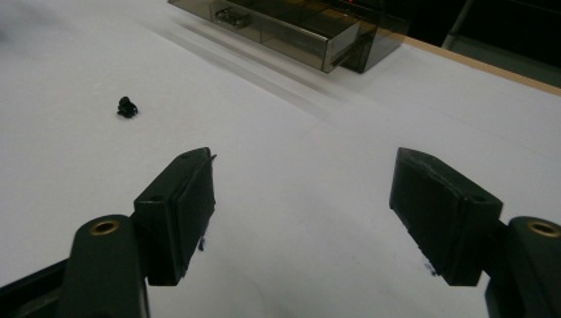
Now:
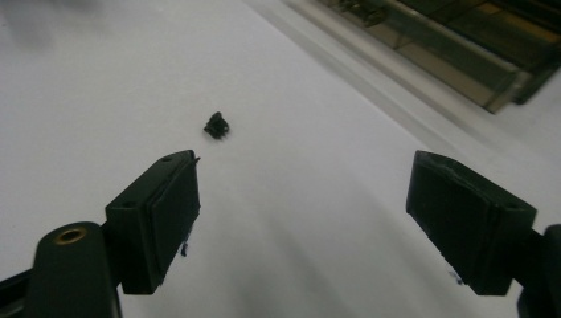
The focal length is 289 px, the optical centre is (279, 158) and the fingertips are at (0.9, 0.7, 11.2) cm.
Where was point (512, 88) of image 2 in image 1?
[328, 53]
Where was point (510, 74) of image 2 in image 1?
[325, 44]
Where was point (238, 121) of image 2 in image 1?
[145, 104]
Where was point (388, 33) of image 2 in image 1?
[252, 32]
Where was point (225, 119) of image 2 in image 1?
[133, 102]
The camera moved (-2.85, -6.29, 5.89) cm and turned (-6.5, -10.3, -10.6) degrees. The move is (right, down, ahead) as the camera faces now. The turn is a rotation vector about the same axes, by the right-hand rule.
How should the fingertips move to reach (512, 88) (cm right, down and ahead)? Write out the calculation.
In image 1: (328, 53)
Lens distortion: small
With the camera's turn undone = (328, 53) rotated by (6.5, 10.3, 10.6) degrees = (412, 24)
Parallax in x = 412 − 512 = -100 px
Pixels from centre = 412 − 279 = 133 px
Depth = (focal length × move right − pixels from centre × move ahead) ÷ parallax = (289 × (-2.85) − 133 × 5.89) ÷ (-100) = (-823.65 − 783.37) ÷ (-100) = -1607.02 ÷ (-100) = 16.1 cm
Right of the camera ≈ 13.1 cm
Down from the camera ≈ -4.0 cm
Offset = (right, down, depth) − fingertips = (13.1, -4.0, 16.1) − (0.9, 0.7, 11.2) = (12.2, -4.7, 4.9) cm
Is that point where the fingertips would close? no
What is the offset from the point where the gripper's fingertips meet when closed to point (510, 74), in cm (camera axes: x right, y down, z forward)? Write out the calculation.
In image 1: (325, 44)
Lens distortion: small
With the camera's turn undone = (325, 44) rotated by (6.5, 10.3, 10.6) degrees = (411, 14)
Parallax in x = 411 − 510 = -99 px
Pixels from centre = 411 − 279 = 132 px
Depth = (focal length × move right − pixels from centre × move ahead) ÷ parallax = (289 × (-2.85) − 132 × 5.89) ÷ (-99) = (-823.65 − 777.48) ÷ (-99) = -1601.13 ÷ (-99) = 16.2 cm
Right of the camera ≈ 13.1 cm
Down from the camera ≈ -4.8 cm
Offset = (right, down, depth) − fingertips = (13.1, -4.8, 16.2) − (0.9, 0.7, 11.2) = (12.2, -5.5, 5.0) cm
Is that point where the fingertips would close? no
